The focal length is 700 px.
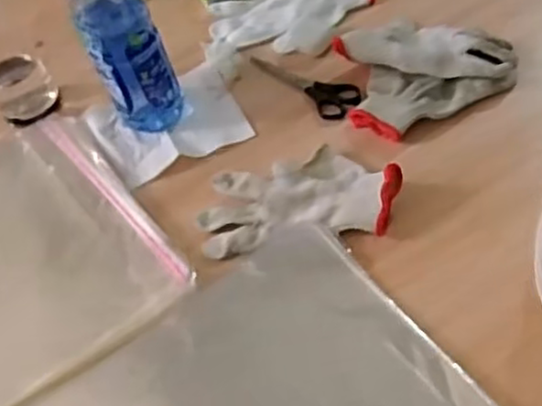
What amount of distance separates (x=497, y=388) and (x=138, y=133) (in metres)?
0.458

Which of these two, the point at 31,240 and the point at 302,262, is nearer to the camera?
the point at 302,262

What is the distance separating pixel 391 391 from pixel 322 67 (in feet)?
1.335

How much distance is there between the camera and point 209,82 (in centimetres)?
80.4

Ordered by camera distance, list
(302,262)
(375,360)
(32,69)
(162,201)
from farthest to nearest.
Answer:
(32,69) → (162,201) → (302,262) → (375,360)

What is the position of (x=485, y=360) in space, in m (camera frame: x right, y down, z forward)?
(0.170, 0.125, 0.527)

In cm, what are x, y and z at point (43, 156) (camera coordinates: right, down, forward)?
(-23.1, -4.7, 77.3)

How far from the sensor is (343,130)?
71.0 cm

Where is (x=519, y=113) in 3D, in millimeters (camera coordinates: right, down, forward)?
(252, -91, 679)

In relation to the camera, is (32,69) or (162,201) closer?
(162,201)

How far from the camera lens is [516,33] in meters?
0.773

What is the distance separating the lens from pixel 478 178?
645 millimetres

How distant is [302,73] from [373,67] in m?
0.079

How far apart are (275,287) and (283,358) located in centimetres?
6.9

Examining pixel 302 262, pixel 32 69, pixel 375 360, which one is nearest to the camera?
pixel 375 360

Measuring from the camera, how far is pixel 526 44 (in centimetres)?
75.7

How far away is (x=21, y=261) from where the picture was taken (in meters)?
0.686

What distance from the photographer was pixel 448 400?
0.501 metres

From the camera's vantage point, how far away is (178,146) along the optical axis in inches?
29.18

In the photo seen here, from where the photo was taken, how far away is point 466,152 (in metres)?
0.667

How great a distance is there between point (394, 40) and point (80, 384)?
457 millimetres

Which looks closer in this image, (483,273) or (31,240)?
(483,273)

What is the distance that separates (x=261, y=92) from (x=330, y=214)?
0.681 feet
